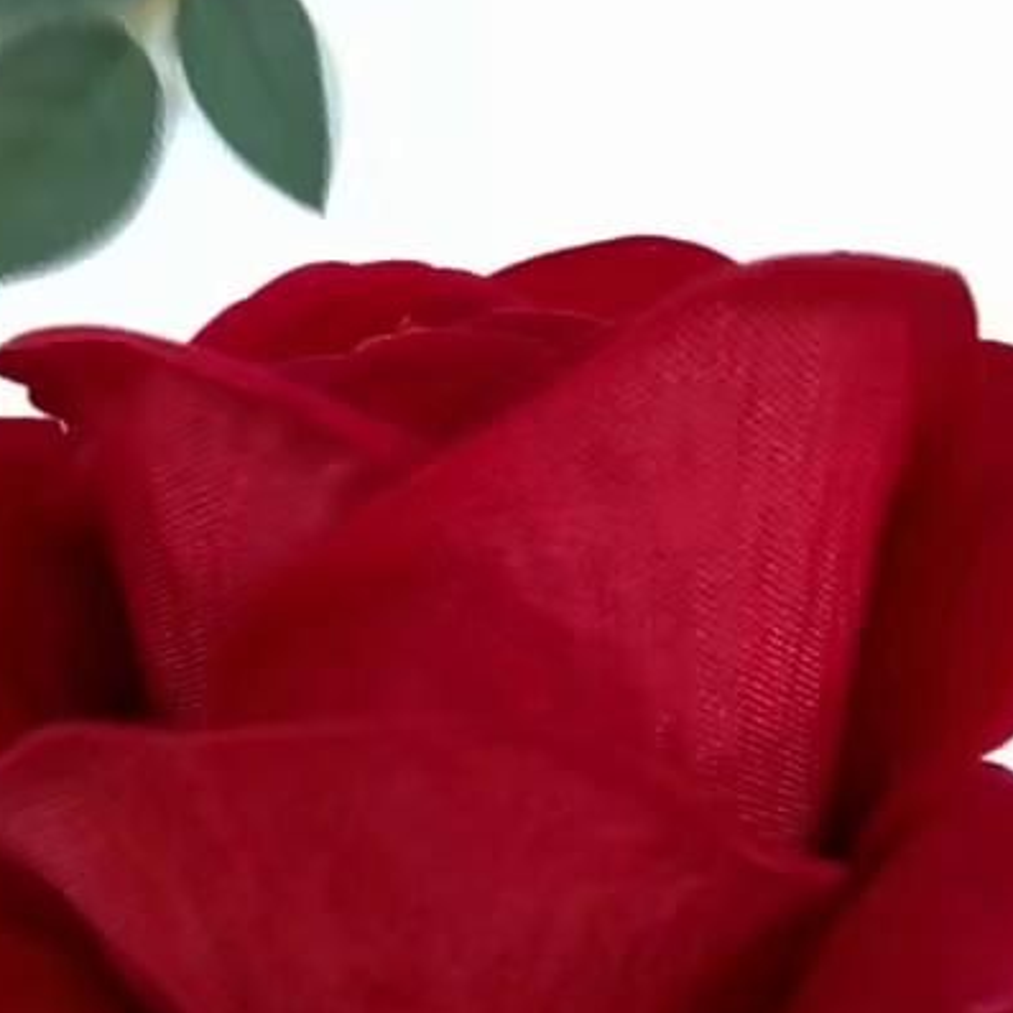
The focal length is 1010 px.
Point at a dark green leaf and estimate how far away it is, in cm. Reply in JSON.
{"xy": [49, 144], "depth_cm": 23.4}
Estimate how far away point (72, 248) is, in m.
0.238
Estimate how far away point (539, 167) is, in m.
0.243
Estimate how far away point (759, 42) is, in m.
0.244
